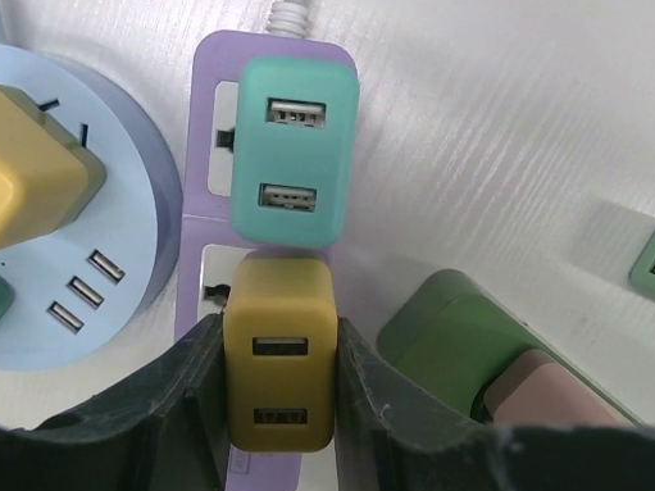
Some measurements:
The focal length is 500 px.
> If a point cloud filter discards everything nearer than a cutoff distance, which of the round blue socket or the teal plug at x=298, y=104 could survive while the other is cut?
the round blue socket
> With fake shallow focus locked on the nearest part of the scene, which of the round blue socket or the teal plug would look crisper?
the teal plug
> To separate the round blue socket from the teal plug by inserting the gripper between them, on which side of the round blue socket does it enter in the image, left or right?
right
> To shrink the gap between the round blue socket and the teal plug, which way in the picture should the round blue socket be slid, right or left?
right
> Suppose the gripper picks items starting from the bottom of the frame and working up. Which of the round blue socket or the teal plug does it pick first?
the round blue socket
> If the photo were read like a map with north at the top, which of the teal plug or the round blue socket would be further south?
the round blue socket
